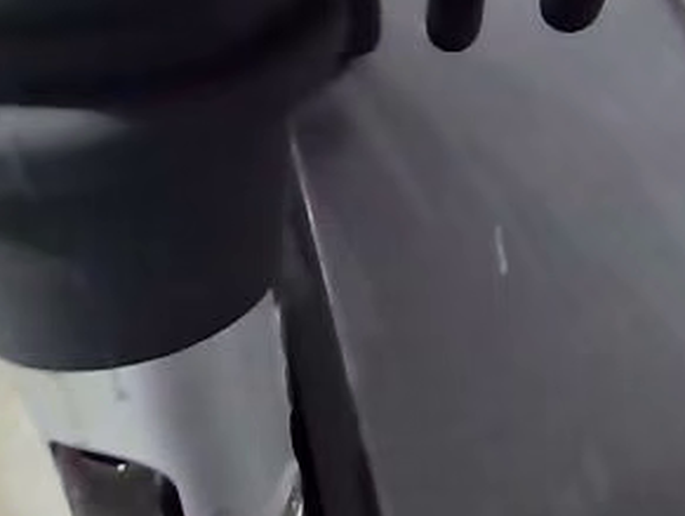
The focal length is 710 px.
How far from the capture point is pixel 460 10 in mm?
162

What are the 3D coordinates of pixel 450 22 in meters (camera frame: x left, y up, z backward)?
(-0.026, 0.056, -0.164)

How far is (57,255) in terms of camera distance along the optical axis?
2.23 inches

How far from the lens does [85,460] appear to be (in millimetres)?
69

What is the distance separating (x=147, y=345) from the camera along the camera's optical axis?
2.51 inches

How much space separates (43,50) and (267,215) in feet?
0.07

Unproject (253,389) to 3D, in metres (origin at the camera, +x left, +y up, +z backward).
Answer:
(0.009, -0.013, -0.071)

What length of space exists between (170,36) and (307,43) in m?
0.01

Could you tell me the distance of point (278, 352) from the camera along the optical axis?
0.07 meters

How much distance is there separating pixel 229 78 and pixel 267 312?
0.03 m

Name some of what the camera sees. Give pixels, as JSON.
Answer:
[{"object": "dark cabinet", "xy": [584, 380]}]

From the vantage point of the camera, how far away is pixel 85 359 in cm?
6.3

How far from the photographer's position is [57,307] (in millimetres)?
60

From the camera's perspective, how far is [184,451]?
6.9 cm
